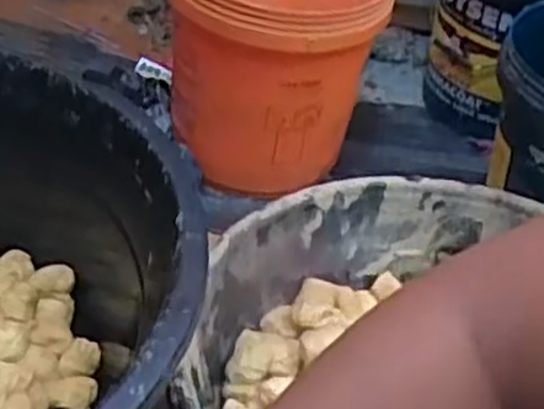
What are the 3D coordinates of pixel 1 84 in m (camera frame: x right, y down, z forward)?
(-0.316, -0.140, 0.979)

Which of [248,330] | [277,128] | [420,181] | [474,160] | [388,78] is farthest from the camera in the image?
[388,78]

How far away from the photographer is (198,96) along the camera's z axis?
3.555 feet

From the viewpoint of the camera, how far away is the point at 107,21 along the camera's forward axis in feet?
4.799

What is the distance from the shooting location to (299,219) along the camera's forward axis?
97.2 cm

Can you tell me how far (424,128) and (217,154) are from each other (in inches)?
14.91

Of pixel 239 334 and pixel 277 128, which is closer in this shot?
pixel 239 334

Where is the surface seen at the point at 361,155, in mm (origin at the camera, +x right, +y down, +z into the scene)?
(142, -77, 1329)

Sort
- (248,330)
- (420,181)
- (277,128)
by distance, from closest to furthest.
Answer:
(248,330) < (420,181) < (277,128)

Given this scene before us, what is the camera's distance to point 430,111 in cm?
138.6

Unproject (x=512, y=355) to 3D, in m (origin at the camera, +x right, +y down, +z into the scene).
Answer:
(0.078, 0.049, 0.274)

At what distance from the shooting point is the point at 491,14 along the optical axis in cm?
119.2

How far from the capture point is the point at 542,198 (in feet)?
3.282

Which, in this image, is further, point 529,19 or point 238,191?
point 238,191

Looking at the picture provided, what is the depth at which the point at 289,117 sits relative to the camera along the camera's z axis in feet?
3.612

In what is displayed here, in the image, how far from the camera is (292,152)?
3.809 feet

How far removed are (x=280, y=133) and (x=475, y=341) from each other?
2.820 feet

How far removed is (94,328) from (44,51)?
2.199 feet

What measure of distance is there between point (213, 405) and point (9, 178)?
42.9 centimetres

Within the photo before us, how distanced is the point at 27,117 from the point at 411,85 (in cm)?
70.3

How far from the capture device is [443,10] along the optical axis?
4.161ft

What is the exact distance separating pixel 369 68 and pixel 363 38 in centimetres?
44.9

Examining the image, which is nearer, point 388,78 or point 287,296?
point 287,296
